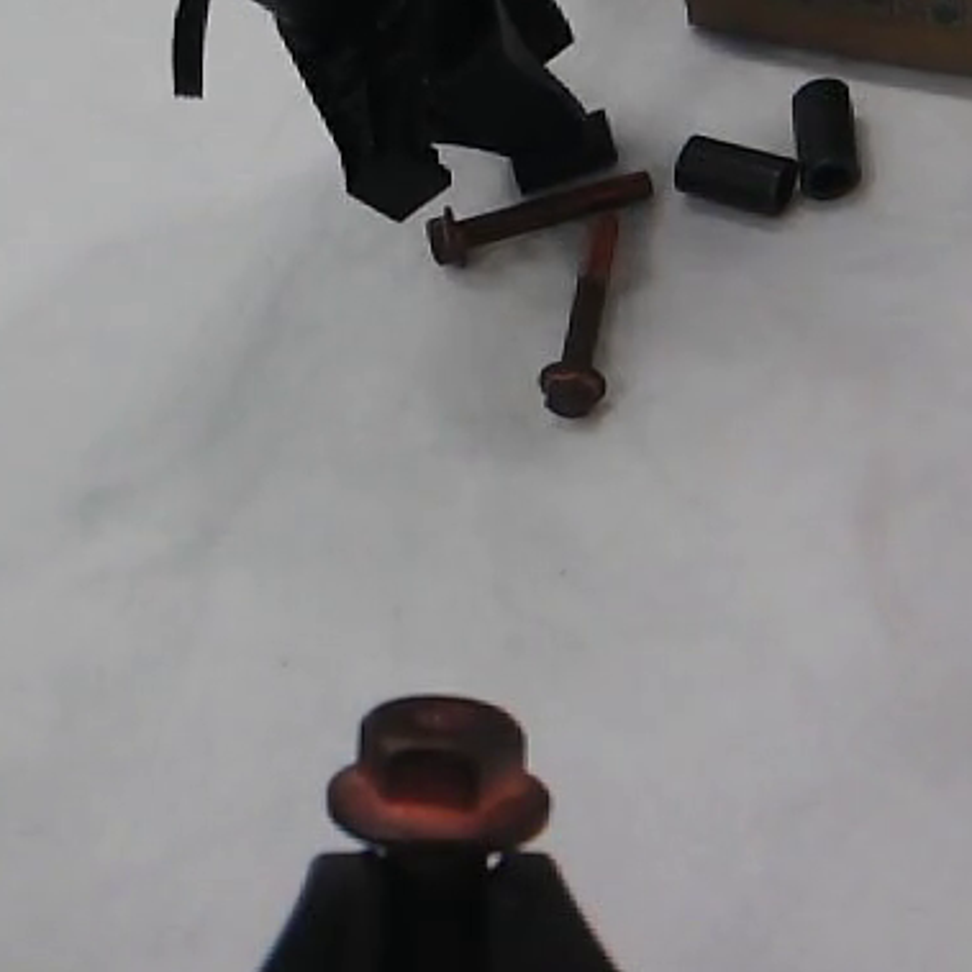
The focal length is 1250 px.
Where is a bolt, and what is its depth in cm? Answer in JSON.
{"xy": [455, 239], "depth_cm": 39.2}
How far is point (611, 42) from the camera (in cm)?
41.6
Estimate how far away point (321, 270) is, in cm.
40.6
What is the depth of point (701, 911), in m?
0.30
